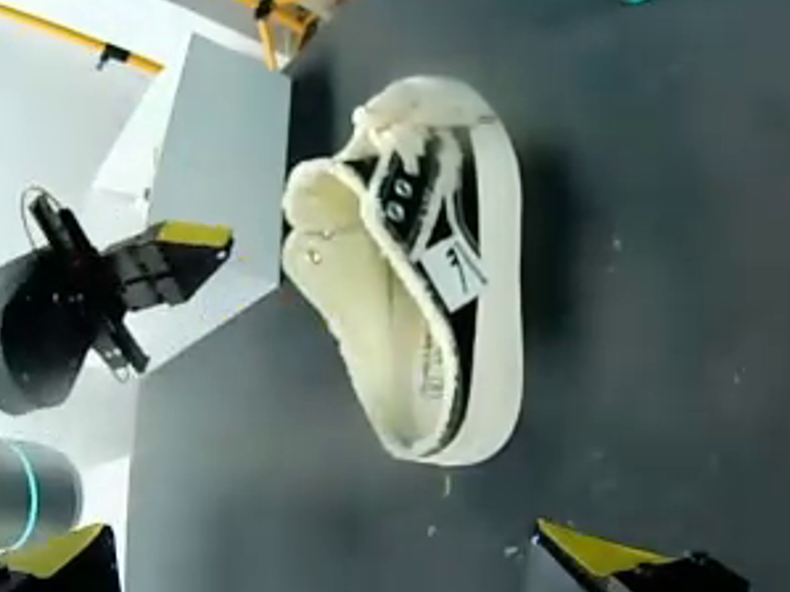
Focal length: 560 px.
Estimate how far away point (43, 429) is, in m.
1.425
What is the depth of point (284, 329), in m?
0.503
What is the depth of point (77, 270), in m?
0.313
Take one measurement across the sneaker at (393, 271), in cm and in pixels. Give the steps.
True span ≈ 13.1 cm
Endpoints: (286, 273), (519, 269)
Span in the image = √((519 − 286)² + (273 − 269)²) = 233 px
